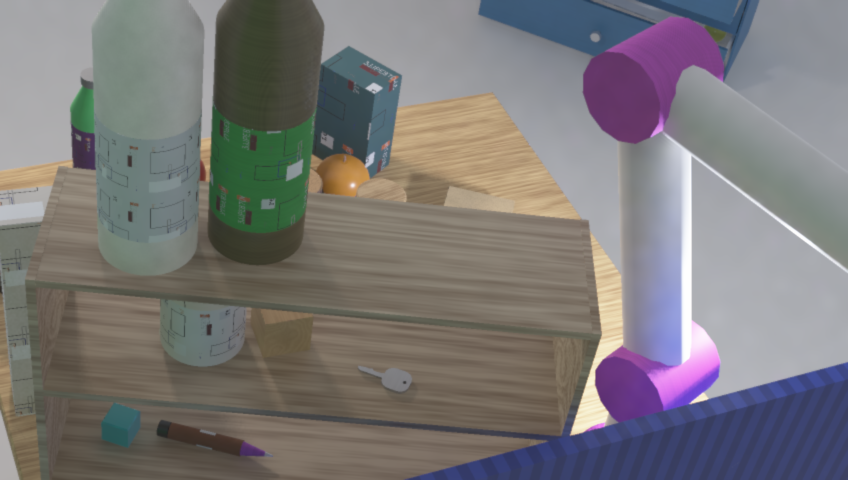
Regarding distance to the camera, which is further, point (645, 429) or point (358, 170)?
point (358, 170)

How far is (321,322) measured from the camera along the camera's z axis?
1452mm

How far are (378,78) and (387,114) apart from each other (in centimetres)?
6.0

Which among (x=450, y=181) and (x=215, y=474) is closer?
(x=215, y=474)

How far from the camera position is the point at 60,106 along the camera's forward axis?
322.7 cm

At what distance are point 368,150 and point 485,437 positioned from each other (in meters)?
0.60

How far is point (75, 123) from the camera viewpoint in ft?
6.25

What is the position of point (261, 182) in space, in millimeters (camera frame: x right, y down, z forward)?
(-139, -49, 1226)

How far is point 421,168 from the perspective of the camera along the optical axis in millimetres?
2115

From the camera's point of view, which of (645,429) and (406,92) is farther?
(406,92)

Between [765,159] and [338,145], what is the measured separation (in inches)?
33.50

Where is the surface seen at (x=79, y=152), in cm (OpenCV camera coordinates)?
(-46.4, -11.8, 193.6)

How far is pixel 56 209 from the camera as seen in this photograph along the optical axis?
1311 mm

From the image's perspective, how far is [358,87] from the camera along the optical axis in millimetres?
1973

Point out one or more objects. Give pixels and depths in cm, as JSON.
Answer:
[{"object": "cube", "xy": [120, 425], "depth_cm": 146.8}, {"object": "block", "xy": [281, 331], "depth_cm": 138.9}]

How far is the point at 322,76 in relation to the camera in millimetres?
2006

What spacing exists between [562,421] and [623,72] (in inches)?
13.42

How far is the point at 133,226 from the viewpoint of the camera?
1.23 metres
